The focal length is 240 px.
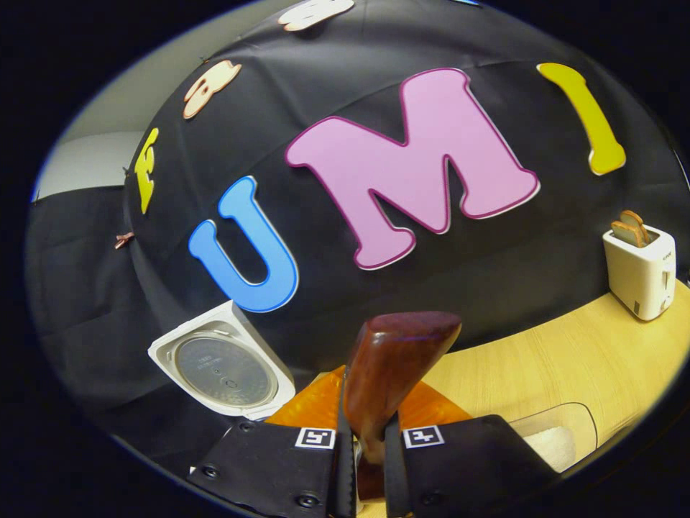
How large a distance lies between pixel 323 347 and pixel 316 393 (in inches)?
20.33

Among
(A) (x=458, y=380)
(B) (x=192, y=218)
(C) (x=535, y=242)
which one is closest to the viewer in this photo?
(C) (x=535, y=242)

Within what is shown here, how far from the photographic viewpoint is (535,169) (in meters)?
0.262

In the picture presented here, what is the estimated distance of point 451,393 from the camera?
1.262 feet

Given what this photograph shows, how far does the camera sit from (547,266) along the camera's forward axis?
32.7 cm

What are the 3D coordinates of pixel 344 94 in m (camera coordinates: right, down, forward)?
(-0.007, -0.319, 0.305)

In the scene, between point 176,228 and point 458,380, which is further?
point 176,228

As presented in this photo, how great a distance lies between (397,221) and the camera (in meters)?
0.379

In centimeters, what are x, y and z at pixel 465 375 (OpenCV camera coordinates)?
(27.1, 29.9, 41.9)

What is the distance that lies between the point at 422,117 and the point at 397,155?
0.289ft

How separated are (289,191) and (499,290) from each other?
452 mm

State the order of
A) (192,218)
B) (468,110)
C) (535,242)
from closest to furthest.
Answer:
(468,110) < (535,242) < (192,218)

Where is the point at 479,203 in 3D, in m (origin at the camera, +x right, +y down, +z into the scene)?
(0.215, -0.103, 0.323)

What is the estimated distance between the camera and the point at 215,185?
43.5 centimetres

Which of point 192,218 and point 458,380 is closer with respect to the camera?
point 458,380

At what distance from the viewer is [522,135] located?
24.4 centimetres

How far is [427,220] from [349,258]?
6.28 inches

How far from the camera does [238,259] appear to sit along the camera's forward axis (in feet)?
1.616

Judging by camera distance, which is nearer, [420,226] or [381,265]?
[420,226]

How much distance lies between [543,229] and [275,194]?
0.497m

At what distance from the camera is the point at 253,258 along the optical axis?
47.9cm

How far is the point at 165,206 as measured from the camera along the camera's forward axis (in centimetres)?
52.5

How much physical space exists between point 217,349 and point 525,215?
22.66 inches
